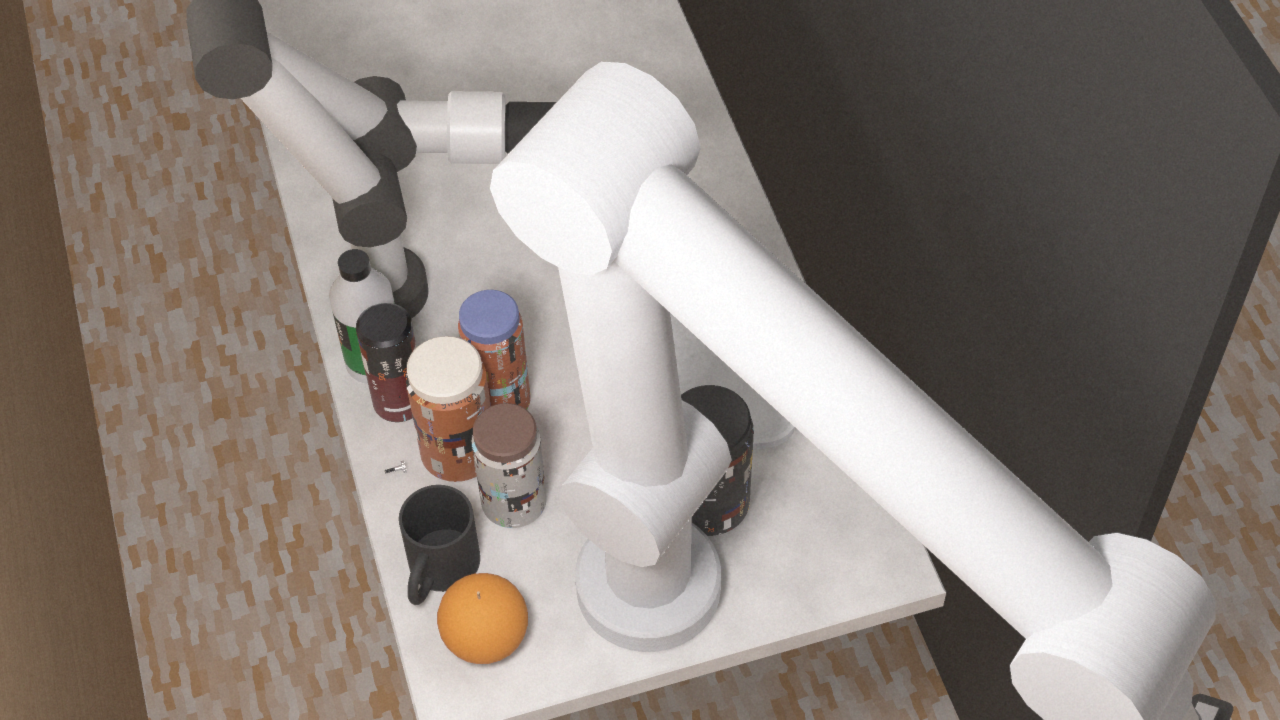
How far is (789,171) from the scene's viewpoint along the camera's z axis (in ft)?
8.877

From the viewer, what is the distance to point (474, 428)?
1.780 meters

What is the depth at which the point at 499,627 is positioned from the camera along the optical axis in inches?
68.30

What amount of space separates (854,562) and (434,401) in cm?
42.2

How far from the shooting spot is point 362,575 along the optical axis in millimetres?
2710

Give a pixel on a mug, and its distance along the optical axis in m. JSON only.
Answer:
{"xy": [438, 527], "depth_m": 1.861}

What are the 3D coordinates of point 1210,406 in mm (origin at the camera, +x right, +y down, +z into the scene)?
(831, 68, 2850)

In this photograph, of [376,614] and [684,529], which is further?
[376,614]

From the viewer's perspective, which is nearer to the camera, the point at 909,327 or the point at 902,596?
the point at 902,596

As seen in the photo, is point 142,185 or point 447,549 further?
point 142,185

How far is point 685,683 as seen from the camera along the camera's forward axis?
2.607m

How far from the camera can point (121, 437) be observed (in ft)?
9.348

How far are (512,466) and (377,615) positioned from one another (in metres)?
0.962

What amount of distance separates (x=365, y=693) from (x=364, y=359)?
0.868 metres

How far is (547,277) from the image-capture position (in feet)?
6.707

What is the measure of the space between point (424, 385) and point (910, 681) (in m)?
1.069

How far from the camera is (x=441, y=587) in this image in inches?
71.80

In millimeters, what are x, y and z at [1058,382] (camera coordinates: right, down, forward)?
(410, 22, 1918)
